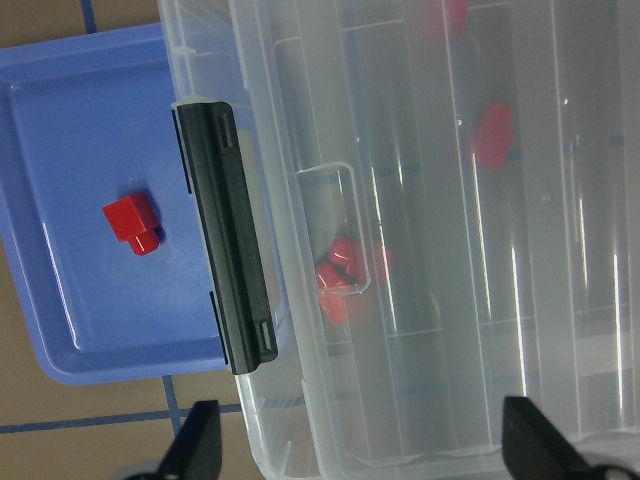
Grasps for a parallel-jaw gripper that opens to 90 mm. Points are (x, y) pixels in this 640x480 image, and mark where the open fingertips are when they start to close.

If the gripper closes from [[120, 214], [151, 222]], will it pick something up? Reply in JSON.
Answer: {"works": false, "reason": "too_narrow"}

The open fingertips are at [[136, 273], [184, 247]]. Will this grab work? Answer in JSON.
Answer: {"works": false, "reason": "misses"}

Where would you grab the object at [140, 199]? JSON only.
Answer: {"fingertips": [[97, 208], [174, 228]]}

